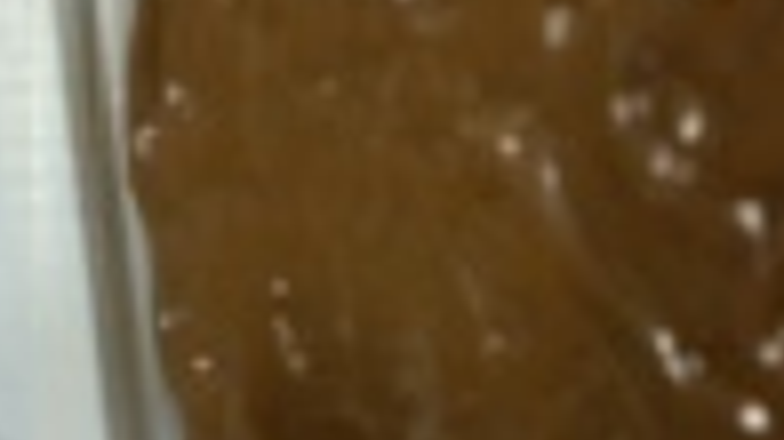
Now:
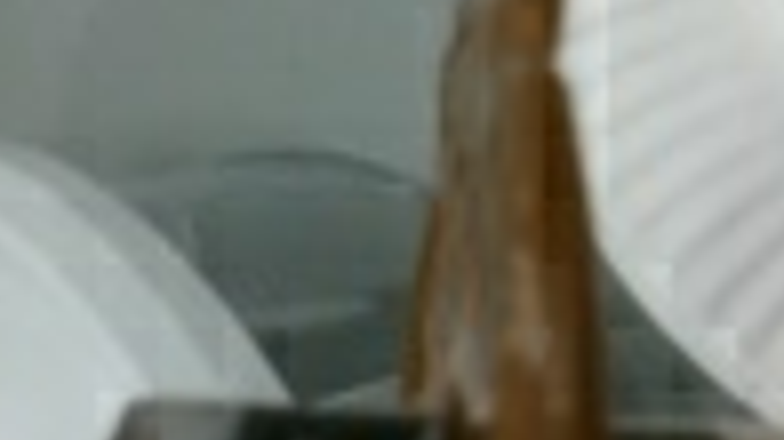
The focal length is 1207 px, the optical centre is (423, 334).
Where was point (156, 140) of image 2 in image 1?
out of view
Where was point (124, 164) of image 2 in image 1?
out of view
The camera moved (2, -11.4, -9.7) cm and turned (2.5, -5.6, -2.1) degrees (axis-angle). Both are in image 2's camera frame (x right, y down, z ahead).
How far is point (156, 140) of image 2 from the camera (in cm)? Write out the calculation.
Match in image 1: out of view, so can't triangulate
Depth ≈ 31.8 cm
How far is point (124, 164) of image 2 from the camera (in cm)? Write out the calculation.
Match in image 1: out of view, so can't triangulate
Depth ≈ 32.7 cm
